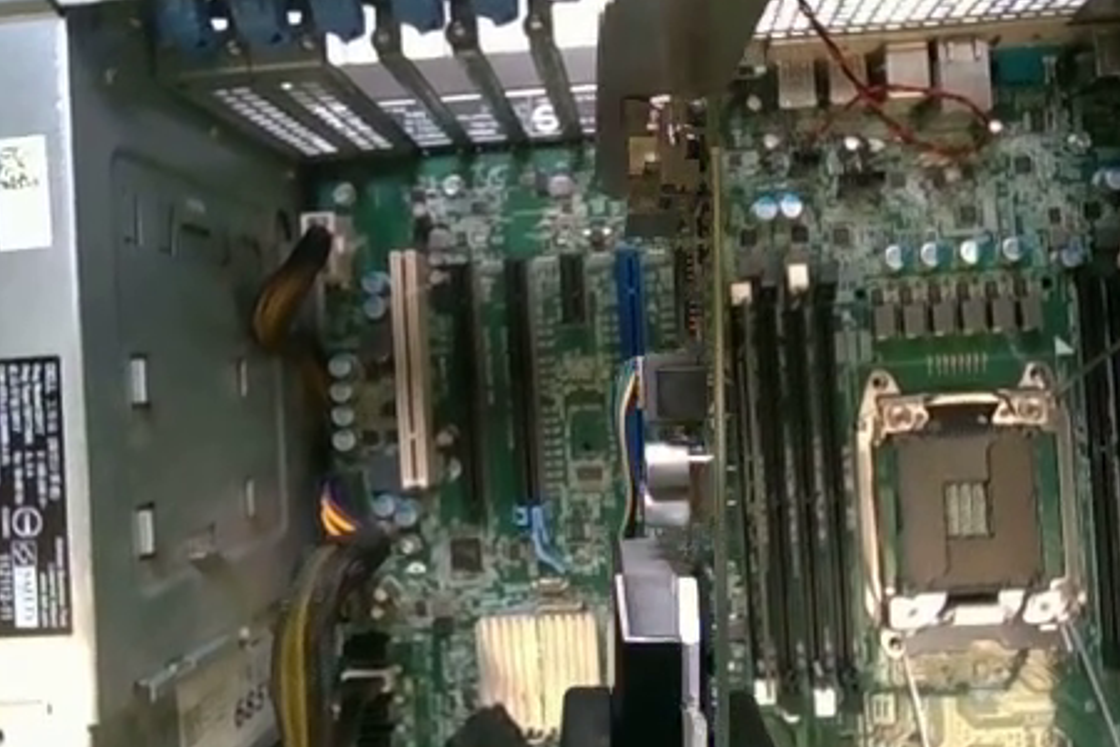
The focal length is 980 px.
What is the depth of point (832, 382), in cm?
35.3
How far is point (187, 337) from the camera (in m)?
0.279
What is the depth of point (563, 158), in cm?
36.7
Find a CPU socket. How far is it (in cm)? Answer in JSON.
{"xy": [964, 474], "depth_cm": 35.0}
